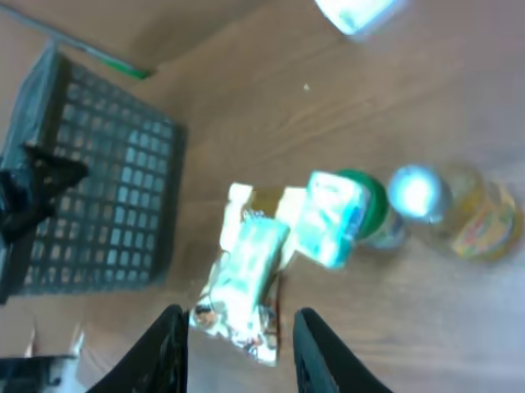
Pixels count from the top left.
In the left-right direction, how far is the round green lid located at (378, 205) from the fingers? Answer in millimeters. Use a full sentence.
Answer:
Taken left-right from the claw, the round green lid located at (378, 205) is located 112 mm right.
Along the line the hand is pointing, how far ahead of the fingertips does the round green lid located at (378, 205) lie? Answer in millimeters. Use a full sentence.
Answer:
The forward offset of the round green lid located at (378, 205) from the gripper's fingertips along the gripper's axis is 210 mm.
